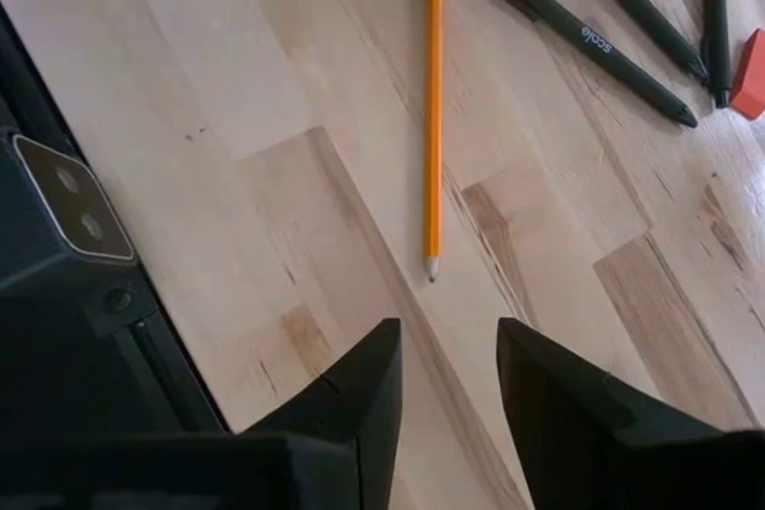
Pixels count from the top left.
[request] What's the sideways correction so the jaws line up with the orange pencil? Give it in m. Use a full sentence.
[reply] To be in line with the orange pencil, the fingertips should slide 0.001 metres left.
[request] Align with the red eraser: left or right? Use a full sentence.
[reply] In the photo, the red eraser is found to the right of the gripper.
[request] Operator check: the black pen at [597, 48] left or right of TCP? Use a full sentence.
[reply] To reach the black pen at [597, 48], the hand has to go right.
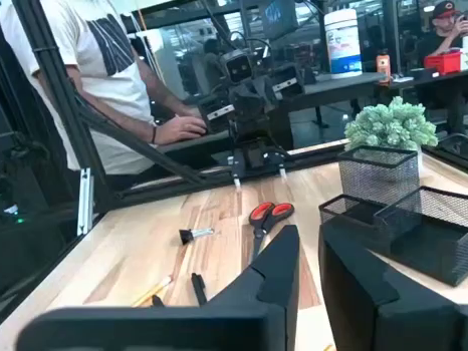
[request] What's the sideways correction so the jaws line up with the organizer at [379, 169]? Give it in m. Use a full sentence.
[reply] To be in line with the organizer at [379, 169], the fingertips should slide 0.119 metres right.
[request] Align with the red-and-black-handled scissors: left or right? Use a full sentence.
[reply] In the photo, the red-and-black-handled scissors are found to the left of the gripper.
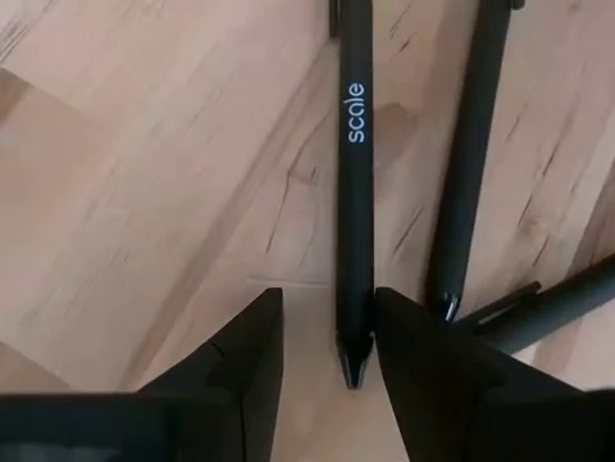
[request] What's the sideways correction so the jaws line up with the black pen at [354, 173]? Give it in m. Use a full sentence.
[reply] To be in line with the black pen at [354, 173], the fingertips should slide 0.006 metres right.
